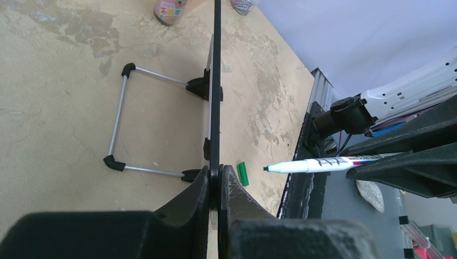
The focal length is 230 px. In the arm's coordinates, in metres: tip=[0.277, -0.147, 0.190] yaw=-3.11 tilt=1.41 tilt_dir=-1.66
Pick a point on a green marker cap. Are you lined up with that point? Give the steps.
Green marker cap: at (242, 165)
Spot straight below the gripper: (132, 215)
Gap right in the picture: about 0.166 m
Gap up in the picture: about 0.104 m
Picture right, in the arm's axes = (cos(yaw), sin(yaw)) = (cos(-3.11), sin(-3.11)) = (-1.000, -0.032)
Picture up, in the arm's axes = (-sin(yaw), cos(yaw)) = (0.032, -1.000)
Move = gap right * picture right + gap up * picture up = 0.166 * (-1.000, -0.032) + 0.104 * (0.032, -1.000) = (-0.163, -0.109) m
New position = tip + move = (0.277, -0.147) + (-0.163, -0.109) = (0.114, -0.256) m
Length of the move = sqrt((-0.163)^2 + (-0.109)^2) = 0.196 m
Lined up (within 0.02 m)? 0.196 >= 0.02, so no
